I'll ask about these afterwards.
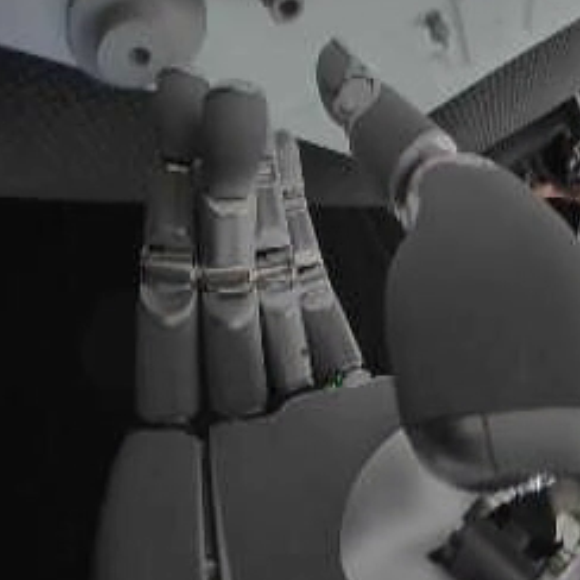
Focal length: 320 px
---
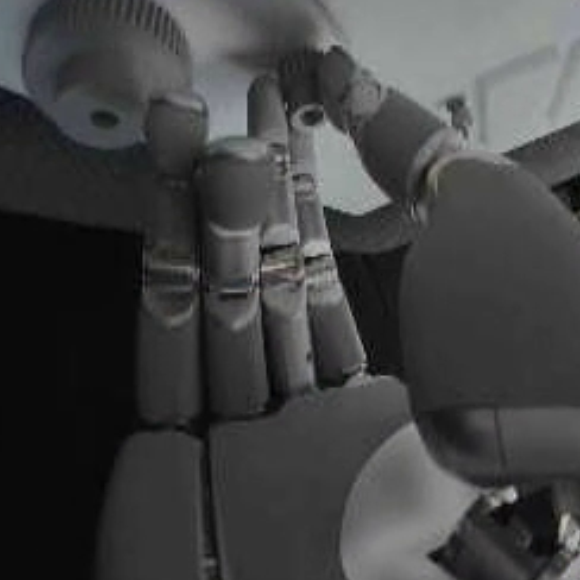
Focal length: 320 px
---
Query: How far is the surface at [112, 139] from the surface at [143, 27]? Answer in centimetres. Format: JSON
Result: {"answer_cm": 4.1}
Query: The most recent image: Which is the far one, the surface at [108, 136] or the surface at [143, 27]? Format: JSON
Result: {"answer": "surface at [108, 136]"}
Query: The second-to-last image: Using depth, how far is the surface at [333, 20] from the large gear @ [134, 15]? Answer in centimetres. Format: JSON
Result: {"answer_cm": 11.1}
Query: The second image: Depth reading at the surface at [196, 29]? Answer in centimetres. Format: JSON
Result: {"answer_cm": 9.6}
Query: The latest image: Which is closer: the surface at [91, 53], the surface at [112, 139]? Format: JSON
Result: {"answer": "surface at [91, 53]"}
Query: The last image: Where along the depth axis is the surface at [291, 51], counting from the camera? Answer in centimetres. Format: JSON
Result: {"answer_cm": 11.2}
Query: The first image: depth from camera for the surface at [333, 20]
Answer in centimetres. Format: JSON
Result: {"answer_cm": 15.4}
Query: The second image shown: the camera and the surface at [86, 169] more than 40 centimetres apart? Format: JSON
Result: {"answer": false}
